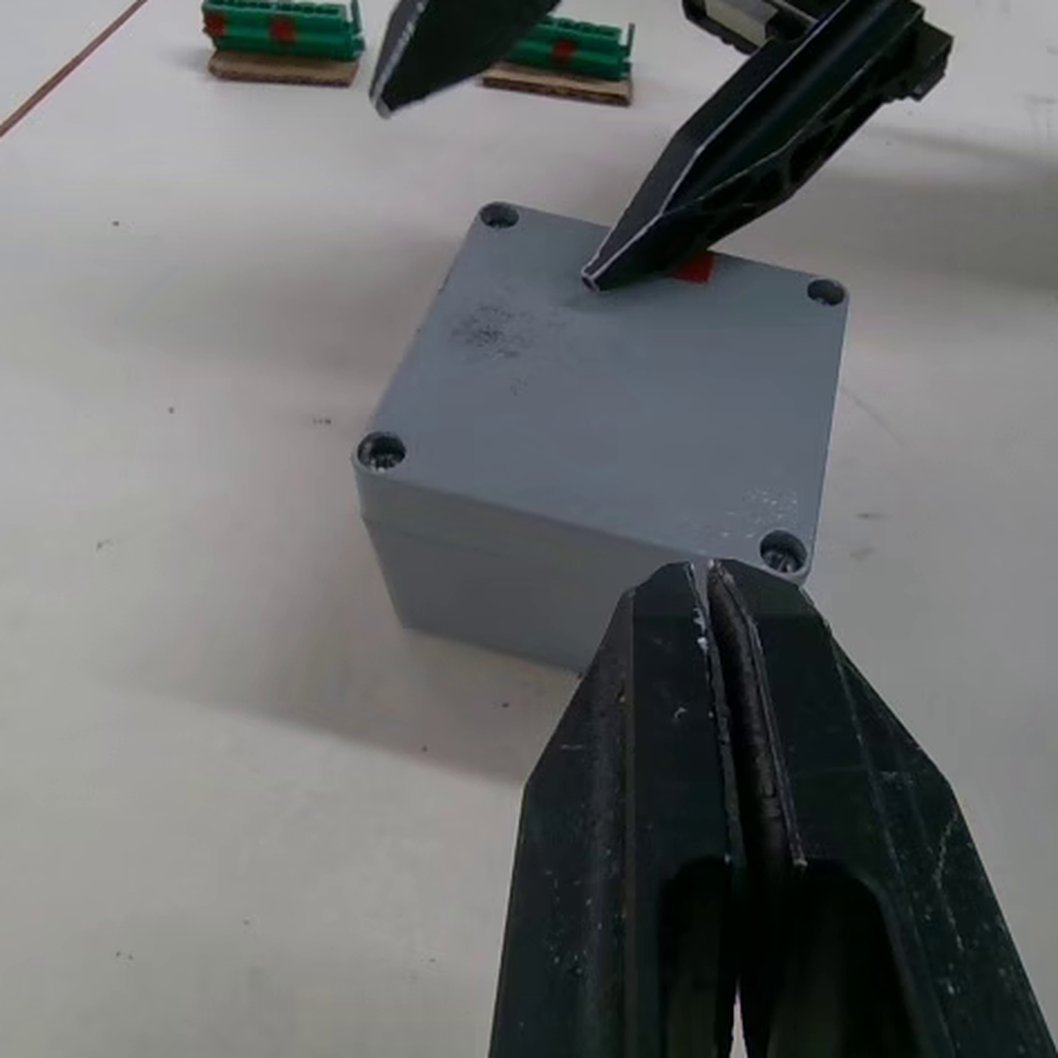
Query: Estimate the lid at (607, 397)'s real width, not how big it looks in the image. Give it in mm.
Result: 72
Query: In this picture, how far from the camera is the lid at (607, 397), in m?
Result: 0.148
